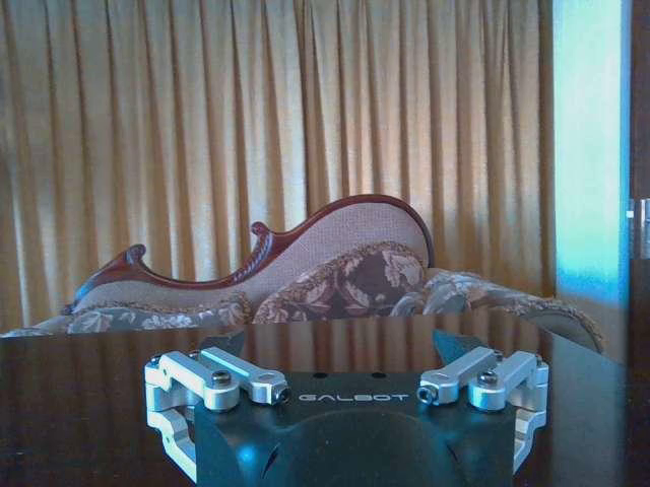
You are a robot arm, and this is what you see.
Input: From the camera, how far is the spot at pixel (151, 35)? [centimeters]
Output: 225.6 centimeters.
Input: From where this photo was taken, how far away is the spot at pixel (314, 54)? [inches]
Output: 92.4 inches.
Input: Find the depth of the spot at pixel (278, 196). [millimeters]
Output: 2354 millimeters.
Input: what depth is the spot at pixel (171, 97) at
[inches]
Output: 89.8 inches.
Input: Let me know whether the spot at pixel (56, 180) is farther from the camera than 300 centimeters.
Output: No.
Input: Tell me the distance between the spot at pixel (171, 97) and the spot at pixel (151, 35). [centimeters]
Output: 36.9 centimeters.
